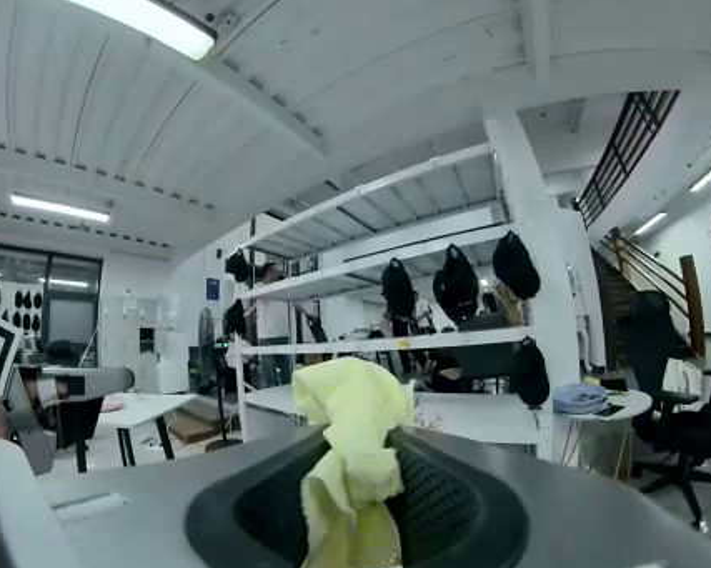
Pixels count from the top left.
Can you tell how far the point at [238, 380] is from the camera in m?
1.74 m
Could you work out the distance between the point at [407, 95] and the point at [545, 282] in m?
1.77 m
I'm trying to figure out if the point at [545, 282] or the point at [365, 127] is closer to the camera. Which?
the point at [545, 282]
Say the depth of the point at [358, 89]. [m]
1.72 m
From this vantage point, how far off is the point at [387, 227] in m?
1.90 m
